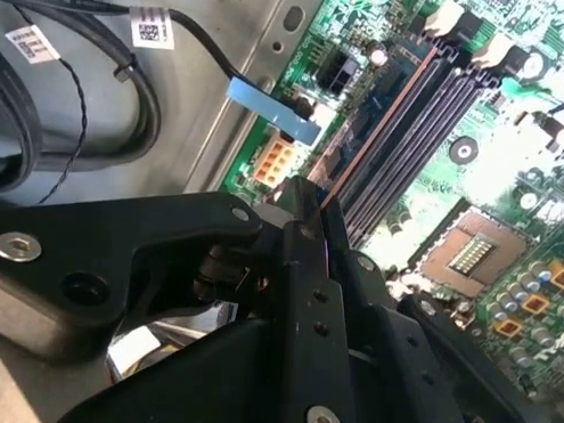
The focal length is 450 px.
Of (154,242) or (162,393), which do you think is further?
(154,242)

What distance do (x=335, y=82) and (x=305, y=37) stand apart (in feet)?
0.07

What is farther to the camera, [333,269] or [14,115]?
[14,115]

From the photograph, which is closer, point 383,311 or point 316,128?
point 383,311

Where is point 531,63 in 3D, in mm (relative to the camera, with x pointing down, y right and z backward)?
(-55, 93, -166)

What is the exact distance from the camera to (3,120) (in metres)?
0.19

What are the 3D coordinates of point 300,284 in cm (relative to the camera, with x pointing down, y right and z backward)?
(1.5, 0.4, -9.2)

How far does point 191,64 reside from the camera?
18.2cm

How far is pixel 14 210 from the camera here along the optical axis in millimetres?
76

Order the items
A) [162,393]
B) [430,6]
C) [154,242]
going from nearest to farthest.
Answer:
[162,393] → [154,242] → [430,6]

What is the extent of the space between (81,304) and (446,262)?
179 mm

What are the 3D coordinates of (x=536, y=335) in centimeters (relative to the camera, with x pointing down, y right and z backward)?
(6.6, 13.4, -23.2)

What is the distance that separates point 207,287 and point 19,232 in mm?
45

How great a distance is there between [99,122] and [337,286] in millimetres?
143

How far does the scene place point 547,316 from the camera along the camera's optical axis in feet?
0.75

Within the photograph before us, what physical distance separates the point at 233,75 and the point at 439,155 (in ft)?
0.29

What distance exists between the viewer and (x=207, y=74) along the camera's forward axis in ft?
0.60

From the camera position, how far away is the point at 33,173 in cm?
20.2

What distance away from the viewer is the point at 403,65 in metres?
0.16

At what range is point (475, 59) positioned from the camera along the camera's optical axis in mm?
152

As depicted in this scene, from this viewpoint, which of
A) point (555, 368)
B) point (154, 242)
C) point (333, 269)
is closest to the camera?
point (154, 242)

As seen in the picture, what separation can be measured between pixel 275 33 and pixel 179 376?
0.14 meters

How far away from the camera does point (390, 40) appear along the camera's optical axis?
16.2cm
